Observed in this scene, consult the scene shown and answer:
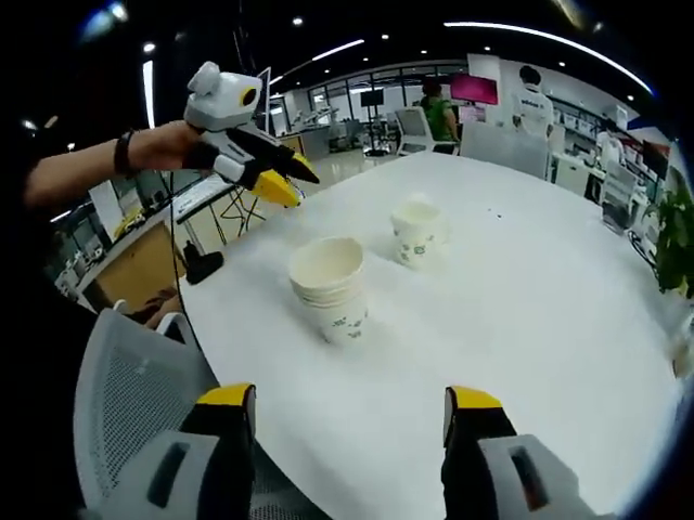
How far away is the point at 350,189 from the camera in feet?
2.168

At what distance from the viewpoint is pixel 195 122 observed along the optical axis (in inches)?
6.36

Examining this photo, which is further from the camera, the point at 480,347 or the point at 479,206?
the point at 479,206

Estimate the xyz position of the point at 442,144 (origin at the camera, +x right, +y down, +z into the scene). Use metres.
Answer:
(0.816, -1.162, 1.602)

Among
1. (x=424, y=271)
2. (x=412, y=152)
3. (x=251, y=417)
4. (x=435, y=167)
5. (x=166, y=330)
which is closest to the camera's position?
(x=251, y=417)

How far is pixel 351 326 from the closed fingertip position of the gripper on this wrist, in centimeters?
10.4

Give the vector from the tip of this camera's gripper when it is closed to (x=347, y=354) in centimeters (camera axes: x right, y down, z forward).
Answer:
(-1.3, 3.3, 12.4)

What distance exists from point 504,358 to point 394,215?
0.242 m

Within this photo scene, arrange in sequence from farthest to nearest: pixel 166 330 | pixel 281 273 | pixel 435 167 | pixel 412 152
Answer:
1. pixel 412 152
2. pixel 435 167
3. pixel 166 330
4. pixel 281 273

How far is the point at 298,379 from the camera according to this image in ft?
0.768

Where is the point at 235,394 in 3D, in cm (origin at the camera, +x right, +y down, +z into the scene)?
(-5.1, 5.2, 8.3)

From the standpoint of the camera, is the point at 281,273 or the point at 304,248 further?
the point at 281,273

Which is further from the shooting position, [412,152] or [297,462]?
[412,152]

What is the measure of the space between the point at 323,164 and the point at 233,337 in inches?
168.59

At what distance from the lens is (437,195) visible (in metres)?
0.554

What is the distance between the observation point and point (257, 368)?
25.0cm

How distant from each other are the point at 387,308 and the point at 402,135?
2087 millimetres

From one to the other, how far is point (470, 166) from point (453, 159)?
0.115 metres

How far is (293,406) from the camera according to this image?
0.210m

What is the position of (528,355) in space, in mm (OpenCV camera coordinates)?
(216, 94, 198)

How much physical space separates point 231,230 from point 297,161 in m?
2.451

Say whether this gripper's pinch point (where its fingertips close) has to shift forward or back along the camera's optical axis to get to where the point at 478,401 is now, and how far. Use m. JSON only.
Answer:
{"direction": "back", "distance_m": 0.050}

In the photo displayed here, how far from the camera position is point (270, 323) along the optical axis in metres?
0.304

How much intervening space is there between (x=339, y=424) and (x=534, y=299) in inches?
12.29

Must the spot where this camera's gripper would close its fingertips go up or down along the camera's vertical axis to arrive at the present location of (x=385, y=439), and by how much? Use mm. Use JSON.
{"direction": "down", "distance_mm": 96}

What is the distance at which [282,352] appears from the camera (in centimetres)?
26.5

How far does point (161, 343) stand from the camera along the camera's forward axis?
0.730ft
